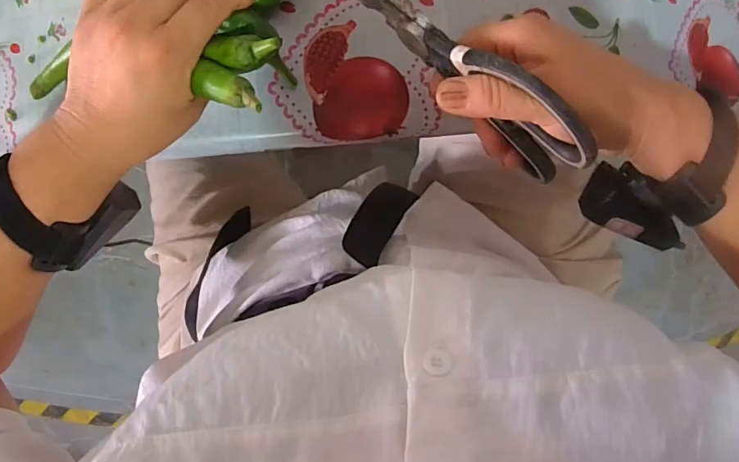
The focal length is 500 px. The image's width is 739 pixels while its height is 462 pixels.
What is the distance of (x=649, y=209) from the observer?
0.268 metres

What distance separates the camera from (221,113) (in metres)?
0.300

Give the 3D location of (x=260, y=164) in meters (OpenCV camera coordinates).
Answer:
(-0.132, -0.080, 0.594)

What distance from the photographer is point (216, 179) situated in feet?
1.660

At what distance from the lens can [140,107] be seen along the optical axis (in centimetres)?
22.5

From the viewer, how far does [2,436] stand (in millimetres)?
201

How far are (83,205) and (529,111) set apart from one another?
0.766ft

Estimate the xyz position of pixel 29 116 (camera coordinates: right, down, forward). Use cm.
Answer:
(-24.1, -7.4, 29.1)

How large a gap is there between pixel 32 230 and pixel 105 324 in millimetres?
963

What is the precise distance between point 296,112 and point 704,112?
0.784 ft

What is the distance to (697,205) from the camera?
22.6 centimetres

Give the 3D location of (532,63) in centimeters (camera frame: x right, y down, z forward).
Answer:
(8.4, -7.9, 23.1)

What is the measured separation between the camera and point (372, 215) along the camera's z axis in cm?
35.1

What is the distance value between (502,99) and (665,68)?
202 mm

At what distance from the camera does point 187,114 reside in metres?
0.251

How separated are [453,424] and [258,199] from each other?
0.392 metres

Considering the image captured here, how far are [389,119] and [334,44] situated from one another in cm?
6.0

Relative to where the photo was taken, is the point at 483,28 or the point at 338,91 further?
the point at 338,91

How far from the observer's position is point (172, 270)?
484 mm
